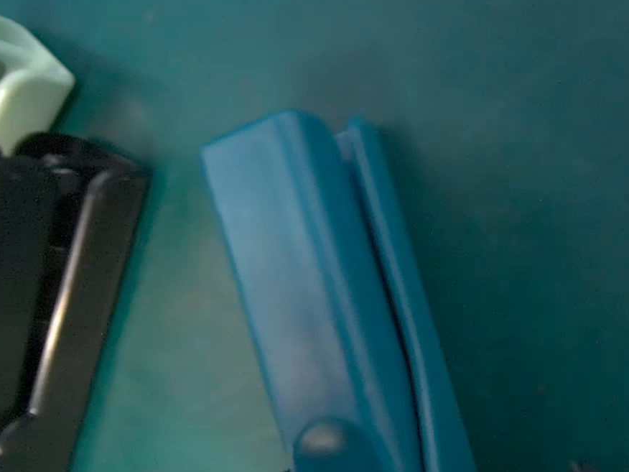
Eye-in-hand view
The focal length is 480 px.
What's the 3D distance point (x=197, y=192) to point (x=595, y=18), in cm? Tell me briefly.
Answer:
roughly 9.8 cm
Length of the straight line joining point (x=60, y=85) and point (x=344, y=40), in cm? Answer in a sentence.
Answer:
I get 7.5 cm.
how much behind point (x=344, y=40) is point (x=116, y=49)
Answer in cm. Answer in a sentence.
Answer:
Point (x=116, y=49) is 2.6 cm farther back.
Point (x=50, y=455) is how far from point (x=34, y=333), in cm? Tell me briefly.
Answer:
Roughly 3.2 cm.
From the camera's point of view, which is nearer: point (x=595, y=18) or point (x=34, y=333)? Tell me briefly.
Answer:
Going with point (x=595, y=18).
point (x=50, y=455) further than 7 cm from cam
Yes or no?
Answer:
yes
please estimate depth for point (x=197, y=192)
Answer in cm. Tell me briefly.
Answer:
Roughly 12.9 cm.
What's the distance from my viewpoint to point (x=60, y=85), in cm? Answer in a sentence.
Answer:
I'd say 13.8 cm.
